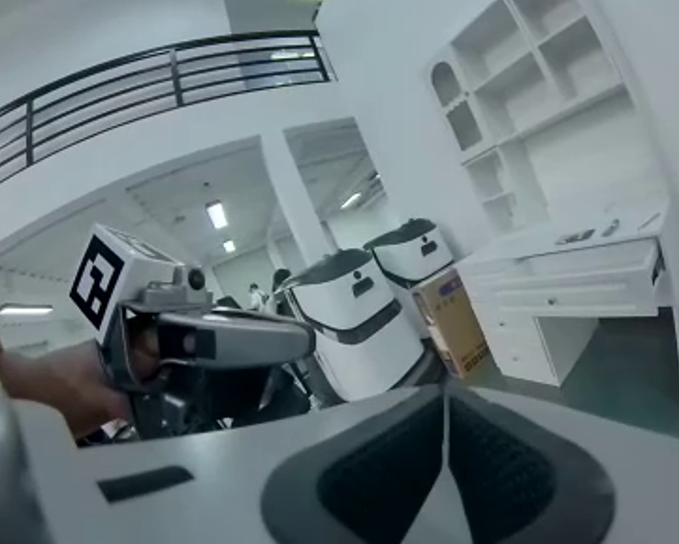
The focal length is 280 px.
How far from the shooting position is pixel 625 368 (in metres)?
0.876

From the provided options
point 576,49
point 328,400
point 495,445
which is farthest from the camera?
point 328,400

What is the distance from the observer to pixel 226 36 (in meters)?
2.710

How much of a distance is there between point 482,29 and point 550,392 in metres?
1.966

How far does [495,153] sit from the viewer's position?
4.270 feet

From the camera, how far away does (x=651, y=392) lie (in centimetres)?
67.2

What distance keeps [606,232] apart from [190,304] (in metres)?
1.110

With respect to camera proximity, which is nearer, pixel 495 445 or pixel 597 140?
pixel 495 445

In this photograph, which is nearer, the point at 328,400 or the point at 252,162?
the point at 328,400

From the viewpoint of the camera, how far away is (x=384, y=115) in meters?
2.345

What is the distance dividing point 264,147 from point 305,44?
157.2cm

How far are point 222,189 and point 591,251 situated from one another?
413.4cm

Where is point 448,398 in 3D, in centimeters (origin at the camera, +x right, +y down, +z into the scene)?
(3.9, 5.0, 10.1)

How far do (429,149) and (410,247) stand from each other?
31.61 inches

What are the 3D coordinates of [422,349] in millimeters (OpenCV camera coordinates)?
(545, 544, 1888)

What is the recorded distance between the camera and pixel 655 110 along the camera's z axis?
0.576 meters

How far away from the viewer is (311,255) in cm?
263.6

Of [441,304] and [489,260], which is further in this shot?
[441,304]

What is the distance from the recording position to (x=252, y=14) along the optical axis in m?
2.878

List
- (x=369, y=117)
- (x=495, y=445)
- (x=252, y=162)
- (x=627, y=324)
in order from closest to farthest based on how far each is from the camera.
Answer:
(x=495, y=445), (x=627, y=324), (x=369, y=117), (x=252, y=162)

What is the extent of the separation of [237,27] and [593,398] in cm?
468.1

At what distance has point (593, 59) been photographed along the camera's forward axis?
2.363 ft

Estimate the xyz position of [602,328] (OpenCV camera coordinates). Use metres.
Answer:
(1.531, 0.395, 1.207)
